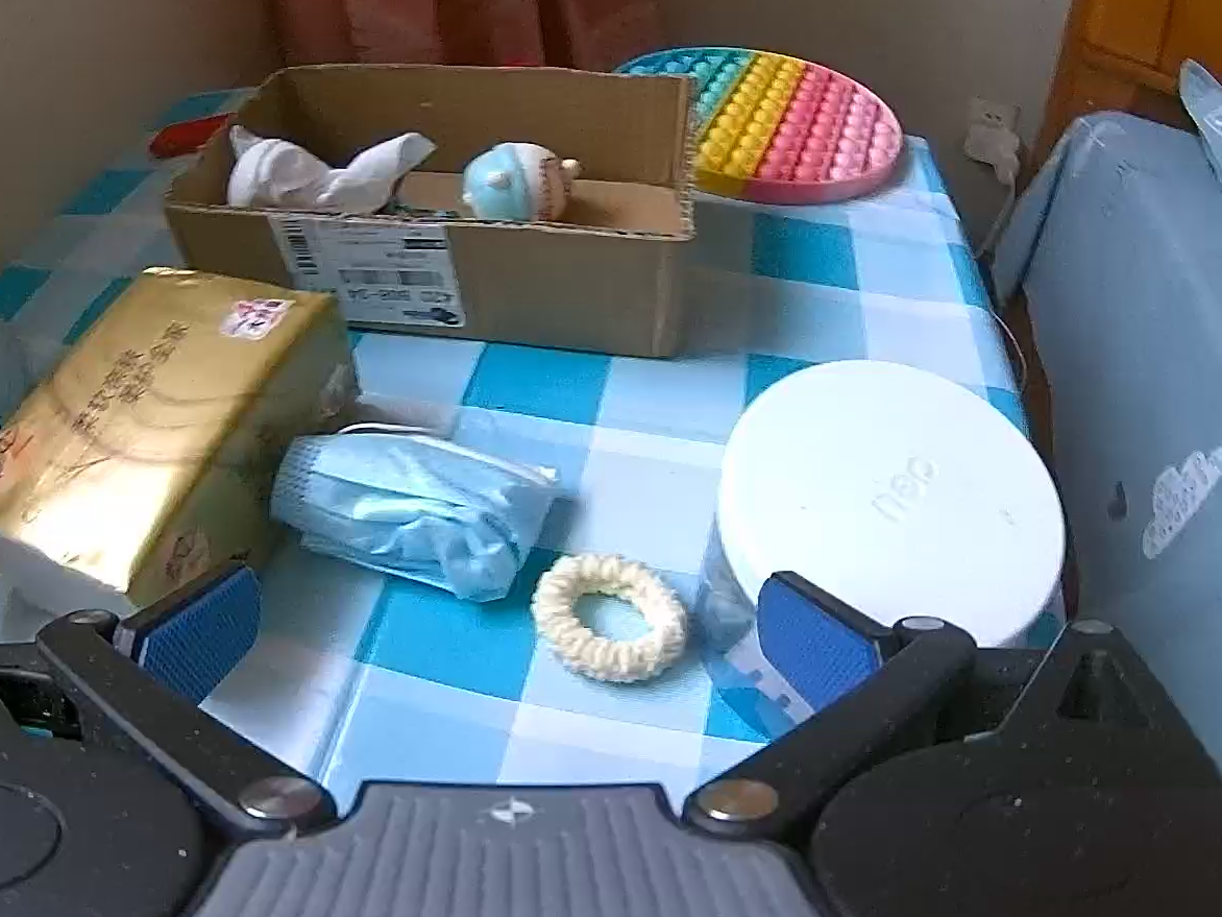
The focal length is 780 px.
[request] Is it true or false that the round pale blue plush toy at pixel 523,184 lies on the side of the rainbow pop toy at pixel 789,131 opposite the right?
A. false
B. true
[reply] B. true
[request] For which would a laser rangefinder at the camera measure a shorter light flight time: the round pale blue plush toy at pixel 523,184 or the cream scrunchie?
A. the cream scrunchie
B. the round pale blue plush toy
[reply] A. the cream scrunchie
